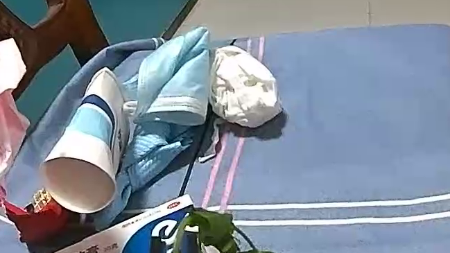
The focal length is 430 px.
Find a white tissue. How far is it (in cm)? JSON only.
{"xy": [241, 90], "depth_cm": 32.0}
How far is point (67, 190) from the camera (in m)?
0.284
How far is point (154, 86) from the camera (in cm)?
31.3
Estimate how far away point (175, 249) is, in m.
0.120
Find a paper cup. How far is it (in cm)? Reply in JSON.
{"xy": [79, 168], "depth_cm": 27.5}
